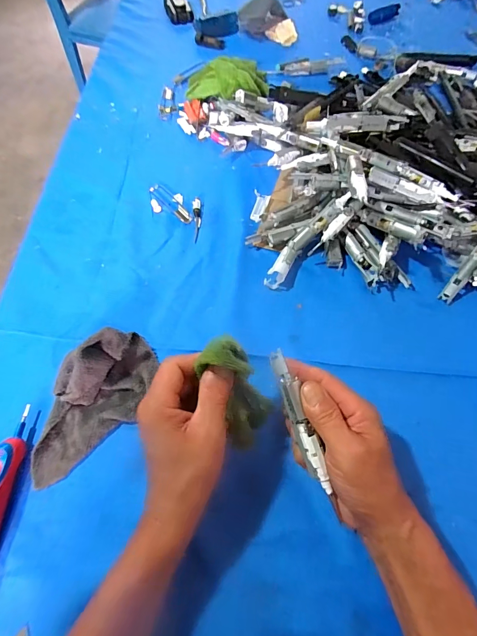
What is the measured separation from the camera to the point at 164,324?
0.408 metres

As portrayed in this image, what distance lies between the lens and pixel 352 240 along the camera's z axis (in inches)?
17.22

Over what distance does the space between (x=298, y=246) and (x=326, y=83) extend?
15.25 inches

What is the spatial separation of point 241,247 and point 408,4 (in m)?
0.755

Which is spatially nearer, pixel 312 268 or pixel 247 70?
pixel 312 268

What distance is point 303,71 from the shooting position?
2.065 ft

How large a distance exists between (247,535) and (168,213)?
402 mm

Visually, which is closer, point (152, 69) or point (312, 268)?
point (312, 268)

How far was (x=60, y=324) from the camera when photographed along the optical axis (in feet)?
1.328

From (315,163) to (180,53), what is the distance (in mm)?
421

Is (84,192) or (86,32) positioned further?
(86,32)

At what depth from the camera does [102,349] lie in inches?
14.09

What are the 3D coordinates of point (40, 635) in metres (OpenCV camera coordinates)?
(-0.161, 0.258, 0.278)

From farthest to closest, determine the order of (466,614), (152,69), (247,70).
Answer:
(152,69), (247,70), (466,614)

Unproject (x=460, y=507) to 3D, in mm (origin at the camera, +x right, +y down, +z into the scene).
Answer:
(202, 173, 312)

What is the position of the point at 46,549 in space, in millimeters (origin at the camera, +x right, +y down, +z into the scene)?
(-171, 205, 304)

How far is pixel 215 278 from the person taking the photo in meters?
0.436

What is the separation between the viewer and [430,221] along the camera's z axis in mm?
423

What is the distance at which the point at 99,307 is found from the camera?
41.7 cm

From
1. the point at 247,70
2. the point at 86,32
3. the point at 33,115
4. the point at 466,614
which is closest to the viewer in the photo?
the point at 466,614

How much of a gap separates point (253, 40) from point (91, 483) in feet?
2.728

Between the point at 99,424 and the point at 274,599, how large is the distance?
0.220 metres

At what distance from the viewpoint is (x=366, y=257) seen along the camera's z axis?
42.5cm
